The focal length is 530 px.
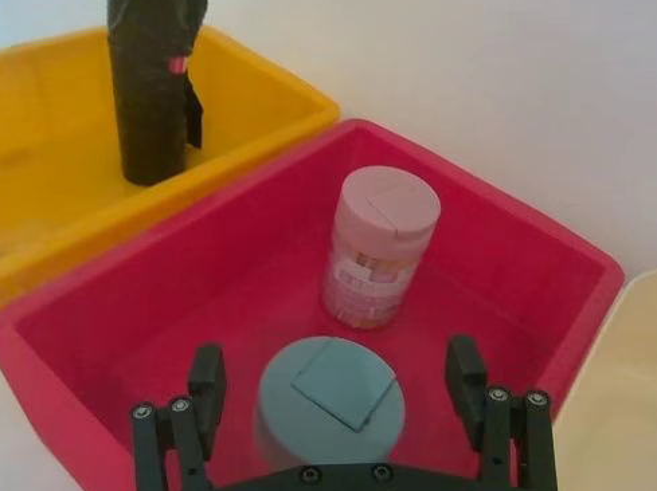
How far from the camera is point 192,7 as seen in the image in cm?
28.3

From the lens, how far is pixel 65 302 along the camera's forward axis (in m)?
0.205

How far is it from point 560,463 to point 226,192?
21.4cm

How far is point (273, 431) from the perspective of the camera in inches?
6.56

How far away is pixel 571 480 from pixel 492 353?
73mm

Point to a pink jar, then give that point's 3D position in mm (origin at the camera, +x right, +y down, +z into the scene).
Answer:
(378, 247), at (23, 1, 250)

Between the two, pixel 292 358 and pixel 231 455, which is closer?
pixel 292 358

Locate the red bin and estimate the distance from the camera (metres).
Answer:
(85, 368), 0.239 metres

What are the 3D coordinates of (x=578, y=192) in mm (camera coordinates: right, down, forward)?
(174, -37, 371)

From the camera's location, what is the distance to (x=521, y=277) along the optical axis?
11.91 inches

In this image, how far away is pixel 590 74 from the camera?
0.330 meters

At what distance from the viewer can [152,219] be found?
0.251 meters

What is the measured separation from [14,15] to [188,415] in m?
0.520

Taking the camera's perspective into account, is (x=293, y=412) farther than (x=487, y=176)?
No

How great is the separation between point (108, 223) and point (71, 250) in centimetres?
1.9

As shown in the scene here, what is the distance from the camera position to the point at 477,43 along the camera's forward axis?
0.365 meters

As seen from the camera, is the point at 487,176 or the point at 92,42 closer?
the point at 92,42

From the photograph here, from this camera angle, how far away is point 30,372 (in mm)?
179

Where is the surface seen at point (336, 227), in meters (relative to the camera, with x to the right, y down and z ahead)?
(0.004, -0.009, 0.264)

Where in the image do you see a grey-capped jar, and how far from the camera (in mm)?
(325,405), 173 mm
